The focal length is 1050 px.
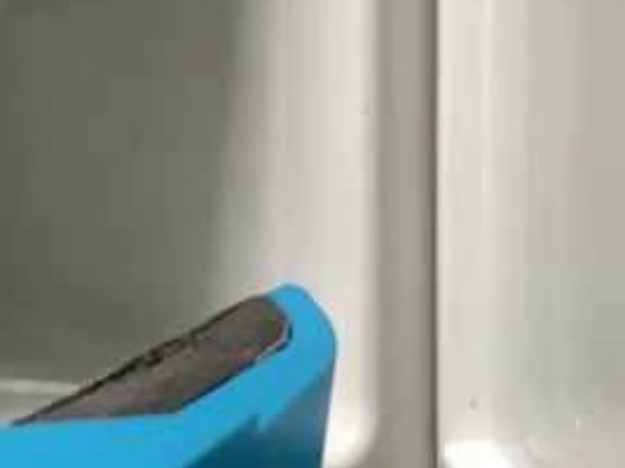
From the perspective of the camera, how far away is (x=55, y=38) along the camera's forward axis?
37.8cm

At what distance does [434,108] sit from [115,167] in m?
0.136

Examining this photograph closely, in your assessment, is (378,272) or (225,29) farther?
(225,29)

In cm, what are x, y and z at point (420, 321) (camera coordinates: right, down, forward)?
(2.4, 1.9, 24.3)

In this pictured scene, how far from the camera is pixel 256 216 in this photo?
0.893 feet

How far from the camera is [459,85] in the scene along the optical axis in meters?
0.202

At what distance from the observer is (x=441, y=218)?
0.696 ft

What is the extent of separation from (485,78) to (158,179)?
0.143m

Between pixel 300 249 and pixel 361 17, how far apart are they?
5.7 cm

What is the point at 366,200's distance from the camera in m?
0.239

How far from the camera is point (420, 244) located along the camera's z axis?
0.793 feet

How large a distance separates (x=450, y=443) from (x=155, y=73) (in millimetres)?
157

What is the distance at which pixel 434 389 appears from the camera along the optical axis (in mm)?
246

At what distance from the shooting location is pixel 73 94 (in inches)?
14.44

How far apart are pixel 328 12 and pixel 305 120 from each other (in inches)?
1.03

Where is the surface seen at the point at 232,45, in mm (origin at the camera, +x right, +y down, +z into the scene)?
(-21, -50, 279)

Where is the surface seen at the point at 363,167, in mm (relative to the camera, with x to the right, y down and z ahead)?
(11, -15, 239)

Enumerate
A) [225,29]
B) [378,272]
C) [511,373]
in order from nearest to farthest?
1. [511,373]
2. [378,272]
3. [225,29]

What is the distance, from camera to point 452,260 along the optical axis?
208 mm

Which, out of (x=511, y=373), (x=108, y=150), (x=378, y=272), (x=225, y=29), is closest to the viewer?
(x=511, y=373)

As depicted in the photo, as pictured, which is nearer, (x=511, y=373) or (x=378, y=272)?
(x=511, y=373)

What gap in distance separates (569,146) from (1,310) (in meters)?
0.310
